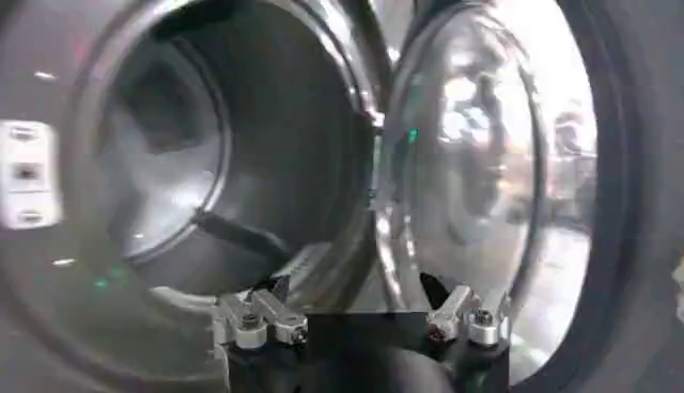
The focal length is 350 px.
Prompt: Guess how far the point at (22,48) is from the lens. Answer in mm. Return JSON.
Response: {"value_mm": 281}

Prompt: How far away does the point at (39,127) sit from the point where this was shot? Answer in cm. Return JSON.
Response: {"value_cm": 30.1}

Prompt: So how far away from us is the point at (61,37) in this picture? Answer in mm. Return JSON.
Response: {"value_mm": 299}

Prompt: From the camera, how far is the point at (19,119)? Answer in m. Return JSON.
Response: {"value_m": 0.290}

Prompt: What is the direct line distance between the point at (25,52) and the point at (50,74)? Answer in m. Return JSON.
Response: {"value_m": 0.021}

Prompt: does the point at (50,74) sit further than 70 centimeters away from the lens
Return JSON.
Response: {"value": false}

